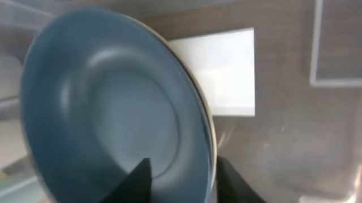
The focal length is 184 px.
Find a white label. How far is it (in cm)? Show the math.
Pixel: (220, 73)
Edge pixels: (210, 34), (213, 114)
Span in pixels = sqrt((213 - 210)^2 + (114 - 34)^2) = 80 px
Actual span ≈ 7.2 cm
Depth = focal length * actual span / span in pixels = 184 * 7.2 / 80 = 16.6 cm
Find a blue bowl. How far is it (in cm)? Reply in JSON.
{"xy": [113, 113], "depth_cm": 20.8}
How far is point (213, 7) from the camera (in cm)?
15.2
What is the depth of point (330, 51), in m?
0.131
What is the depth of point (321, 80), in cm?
13.7
